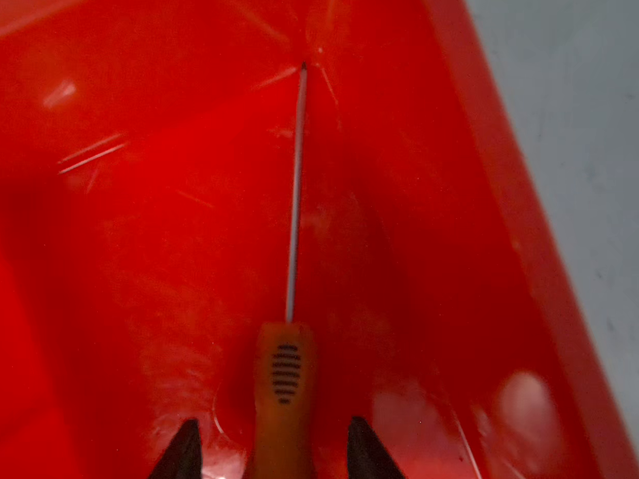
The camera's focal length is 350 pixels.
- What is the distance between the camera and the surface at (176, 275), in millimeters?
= 108
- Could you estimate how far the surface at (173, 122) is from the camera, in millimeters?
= 104
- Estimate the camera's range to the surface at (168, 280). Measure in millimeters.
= 108
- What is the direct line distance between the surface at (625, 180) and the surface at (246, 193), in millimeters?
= 123
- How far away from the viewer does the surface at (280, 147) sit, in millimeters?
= 110
